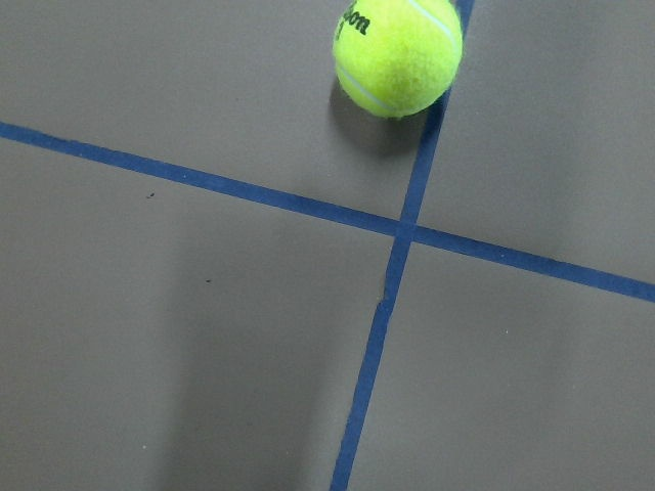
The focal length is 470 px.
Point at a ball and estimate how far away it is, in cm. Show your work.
Position in the image: (396, 50)
Edge pixels: (335, 58), (461, 58)
Apparent size = 461 - 335 = 126 px
Real size ≈ 6.4 cm
Distance from the camera = focal length * real size / apparent size = 470 * 6.4 / 126 = 23.9 cm
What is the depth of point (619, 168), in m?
0.276
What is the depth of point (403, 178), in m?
0.286
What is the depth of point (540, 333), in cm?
27.9
